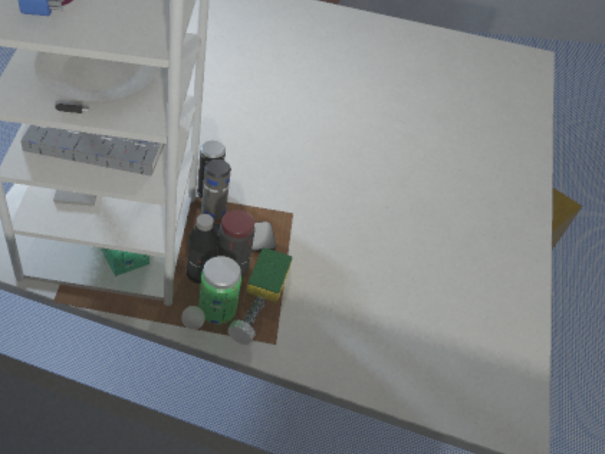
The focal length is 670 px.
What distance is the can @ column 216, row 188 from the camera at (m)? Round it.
about 1.3 meters

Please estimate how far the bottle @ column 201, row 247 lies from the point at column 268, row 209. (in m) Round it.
about 0.3 meters

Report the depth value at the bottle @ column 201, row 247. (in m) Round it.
about 1.2 meters

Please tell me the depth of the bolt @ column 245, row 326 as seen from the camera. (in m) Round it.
about 1.2 meters

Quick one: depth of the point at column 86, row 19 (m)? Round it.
about 0.9 meters

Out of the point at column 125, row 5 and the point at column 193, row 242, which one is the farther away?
the point at column 193, row 242

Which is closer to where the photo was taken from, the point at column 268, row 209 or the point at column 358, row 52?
the point at column 268, row 209

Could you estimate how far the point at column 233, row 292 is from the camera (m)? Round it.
about 1.2 meters

